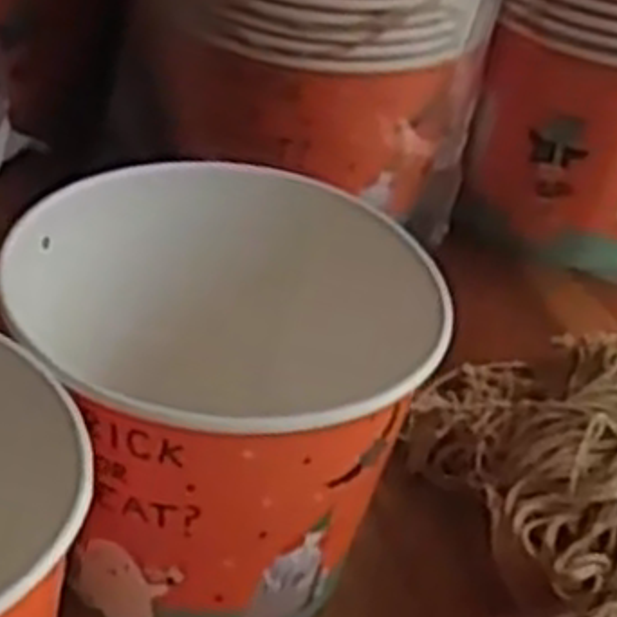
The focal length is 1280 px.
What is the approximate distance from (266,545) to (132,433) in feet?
0.235

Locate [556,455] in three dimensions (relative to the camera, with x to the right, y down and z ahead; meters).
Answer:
(0.099, 0.060, 0.524)

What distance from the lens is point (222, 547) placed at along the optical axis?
1.481 ft

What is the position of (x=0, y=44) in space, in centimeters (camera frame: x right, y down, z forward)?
(-17.2, -14.6, 72.1)

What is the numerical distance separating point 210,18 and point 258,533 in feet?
0.954

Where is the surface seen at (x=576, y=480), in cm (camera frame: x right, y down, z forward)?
(10.4, 6.8, 50.8)

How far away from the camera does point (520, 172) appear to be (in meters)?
0.724

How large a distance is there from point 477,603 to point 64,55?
1.273 feet

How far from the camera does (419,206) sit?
725mm

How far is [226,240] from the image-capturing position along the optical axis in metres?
0.528

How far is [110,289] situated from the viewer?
0.517 metres

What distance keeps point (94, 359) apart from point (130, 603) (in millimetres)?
104

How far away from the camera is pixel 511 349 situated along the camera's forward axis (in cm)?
68.3

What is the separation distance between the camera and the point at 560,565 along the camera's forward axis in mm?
481

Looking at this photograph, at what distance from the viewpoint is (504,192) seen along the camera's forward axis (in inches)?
28.85

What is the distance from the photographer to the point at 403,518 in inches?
22.56

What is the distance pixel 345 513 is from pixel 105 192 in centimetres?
15.7
